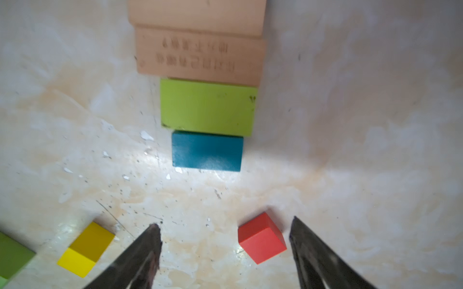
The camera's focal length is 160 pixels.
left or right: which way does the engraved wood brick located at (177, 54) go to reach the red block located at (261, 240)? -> right
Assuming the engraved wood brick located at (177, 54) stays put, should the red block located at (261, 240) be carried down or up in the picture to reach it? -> up
